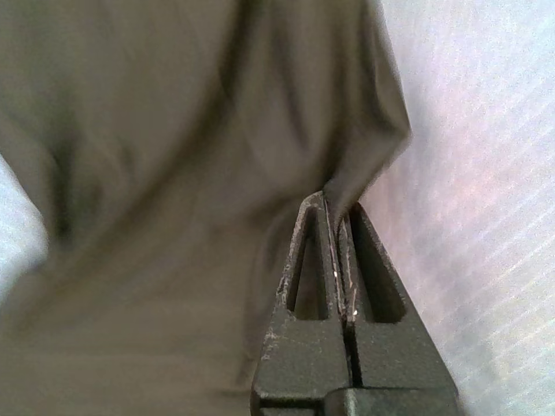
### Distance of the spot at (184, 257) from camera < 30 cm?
yes

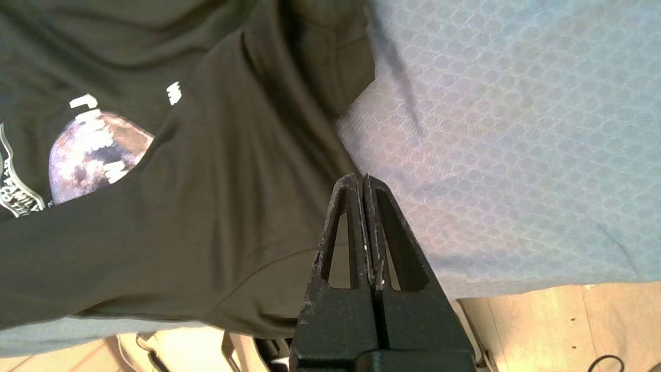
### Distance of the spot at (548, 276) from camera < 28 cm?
yes

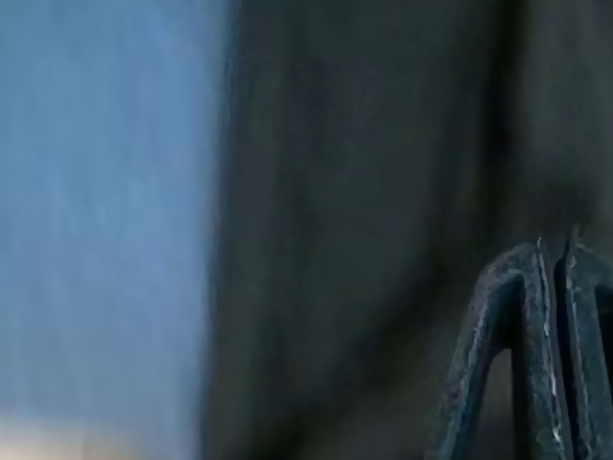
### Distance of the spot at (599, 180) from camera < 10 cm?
no

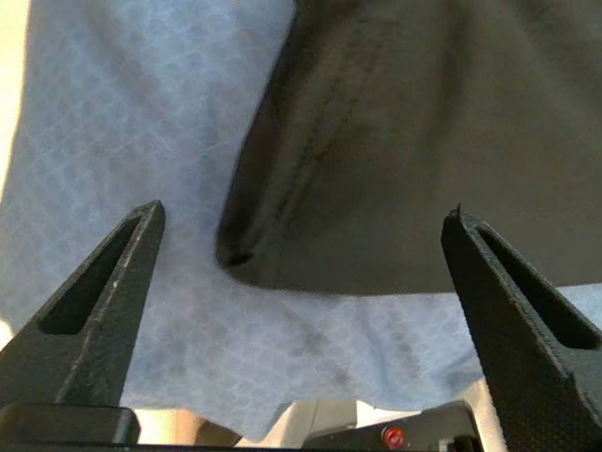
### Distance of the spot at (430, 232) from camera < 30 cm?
yes

